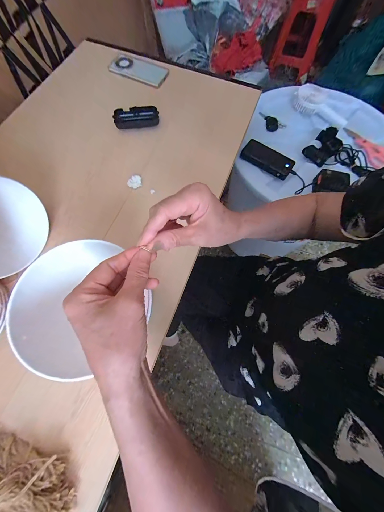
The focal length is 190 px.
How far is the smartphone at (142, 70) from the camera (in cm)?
54.9
